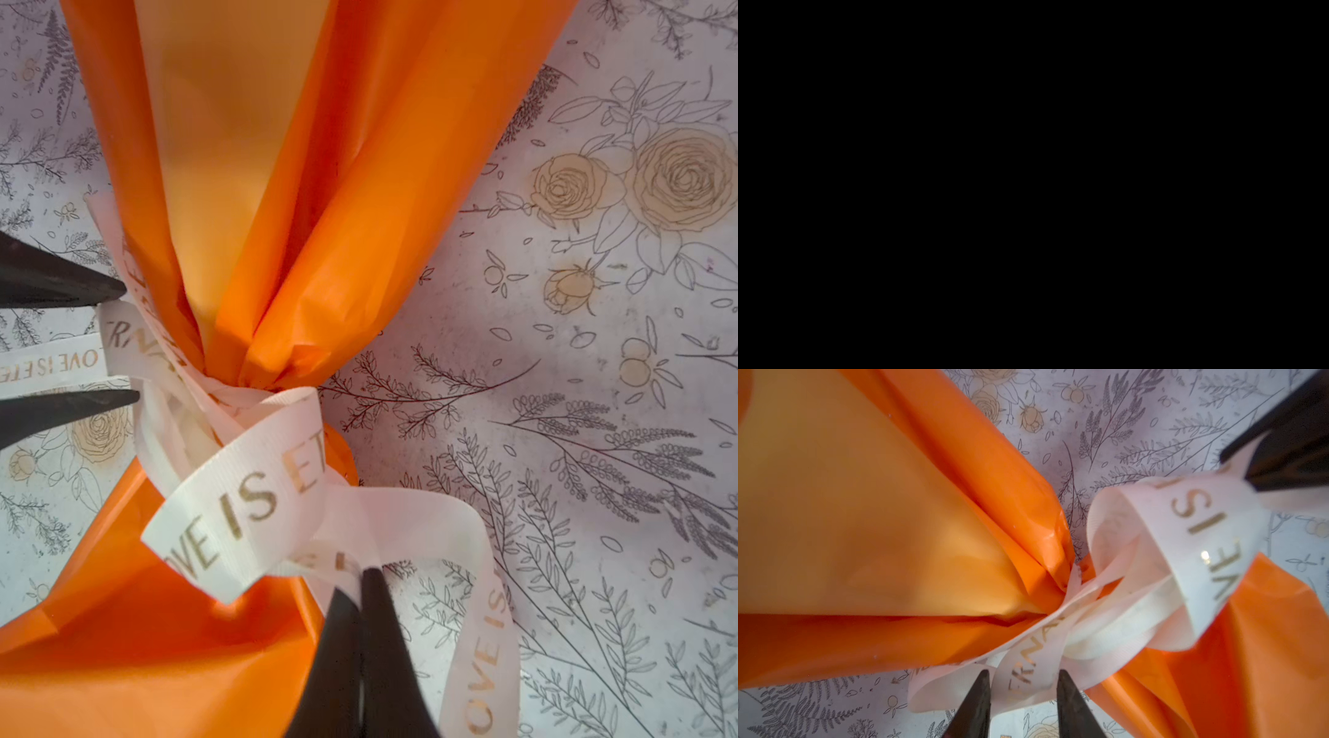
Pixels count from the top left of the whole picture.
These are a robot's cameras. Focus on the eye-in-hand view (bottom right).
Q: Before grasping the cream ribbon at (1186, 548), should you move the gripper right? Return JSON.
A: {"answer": true}
